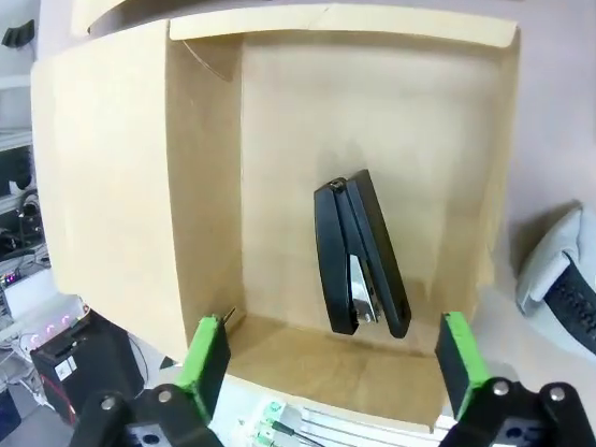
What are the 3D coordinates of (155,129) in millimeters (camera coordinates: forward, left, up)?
(220, 87, 57)

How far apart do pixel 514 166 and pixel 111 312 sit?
340 mm

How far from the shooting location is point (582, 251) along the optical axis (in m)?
0.186

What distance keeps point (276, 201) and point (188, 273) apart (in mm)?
87

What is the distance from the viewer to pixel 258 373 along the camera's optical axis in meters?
0.262

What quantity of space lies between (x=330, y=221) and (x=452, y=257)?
0.301ft

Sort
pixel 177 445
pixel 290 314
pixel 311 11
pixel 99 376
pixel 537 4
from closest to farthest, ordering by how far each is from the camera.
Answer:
1. pixel 177 445
2. pixel 311 11
3. pixel 537 4
4. pixel 290 314
5. pixel 99 376

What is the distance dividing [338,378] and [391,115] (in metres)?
0.186

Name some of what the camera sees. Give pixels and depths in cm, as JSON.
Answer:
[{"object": "stapler", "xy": [359, 255], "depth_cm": 25.3}]

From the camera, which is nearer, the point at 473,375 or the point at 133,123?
the point at 473,375

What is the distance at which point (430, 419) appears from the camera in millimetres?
213

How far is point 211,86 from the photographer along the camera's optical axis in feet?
0.808

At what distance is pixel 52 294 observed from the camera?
1.793 meters

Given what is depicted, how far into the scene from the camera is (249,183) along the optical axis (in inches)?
11.77

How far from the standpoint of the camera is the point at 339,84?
250 mm

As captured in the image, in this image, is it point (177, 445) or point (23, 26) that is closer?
point (177, 445)

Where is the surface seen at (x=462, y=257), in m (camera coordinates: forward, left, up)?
(0.254, -0.115, -0.024)

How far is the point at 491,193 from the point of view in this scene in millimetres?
203
